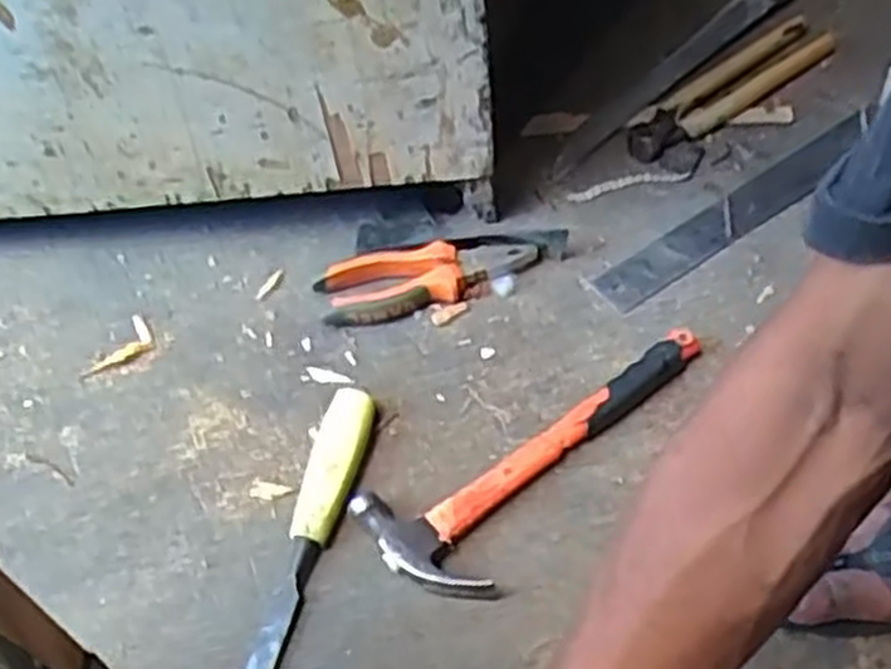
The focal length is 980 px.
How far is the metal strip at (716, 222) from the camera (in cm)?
75.9
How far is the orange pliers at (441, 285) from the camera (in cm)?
72.0
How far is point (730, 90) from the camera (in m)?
0.824
